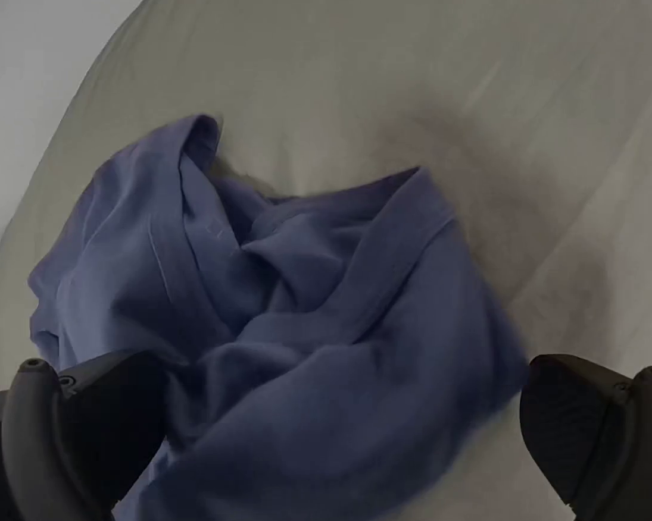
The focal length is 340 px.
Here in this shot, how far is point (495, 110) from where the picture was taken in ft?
0.388

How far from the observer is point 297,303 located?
0.103 m

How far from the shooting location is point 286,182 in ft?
0.544

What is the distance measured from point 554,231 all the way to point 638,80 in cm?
8.0

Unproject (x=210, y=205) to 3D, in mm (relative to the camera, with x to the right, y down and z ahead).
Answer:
(-43, -19, 120)

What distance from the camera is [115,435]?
0.056 m

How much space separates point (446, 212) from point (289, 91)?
0.431 feet

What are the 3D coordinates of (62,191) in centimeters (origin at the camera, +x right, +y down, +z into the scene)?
(-37.4, -7.6, 37.9)

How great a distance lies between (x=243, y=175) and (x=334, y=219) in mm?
96

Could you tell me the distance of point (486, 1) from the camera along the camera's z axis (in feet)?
0.404

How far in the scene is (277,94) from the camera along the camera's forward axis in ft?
0.597

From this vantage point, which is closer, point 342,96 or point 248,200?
point 248,200

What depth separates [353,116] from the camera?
0.152 metres

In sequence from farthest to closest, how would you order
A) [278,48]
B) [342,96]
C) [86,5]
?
[86,5], [278,48], [342,96]

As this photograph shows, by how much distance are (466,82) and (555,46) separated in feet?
0.155

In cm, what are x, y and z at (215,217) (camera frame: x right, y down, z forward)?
(-4.0, -1.4, 11.8)

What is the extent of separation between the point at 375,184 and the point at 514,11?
0.115 m

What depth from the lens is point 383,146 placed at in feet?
0.466

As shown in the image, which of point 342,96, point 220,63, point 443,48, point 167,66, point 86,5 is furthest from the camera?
point 86,5

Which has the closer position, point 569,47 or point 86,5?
point 569,47

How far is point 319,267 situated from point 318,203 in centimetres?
4.0

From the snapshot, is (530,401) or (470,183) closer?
(530,401)

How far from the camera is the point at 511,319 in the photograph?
0.352 ft
